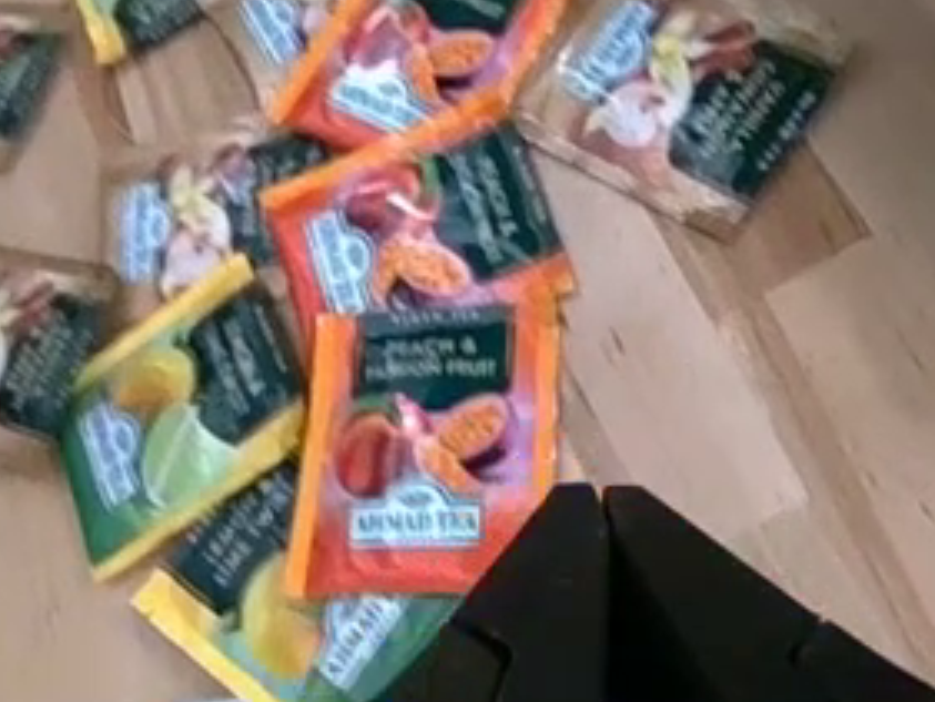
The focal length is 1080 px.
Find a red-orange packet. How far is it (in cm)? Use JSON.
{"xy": [430, 467], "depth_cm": 26.5}
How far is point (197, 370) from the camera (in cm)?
30.0
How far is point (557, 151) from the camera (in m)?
0.294
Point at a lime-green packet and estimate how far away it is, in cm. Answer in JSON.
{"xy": [184, 417], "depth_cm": 29.5}
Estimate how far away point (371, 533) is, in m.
0.263
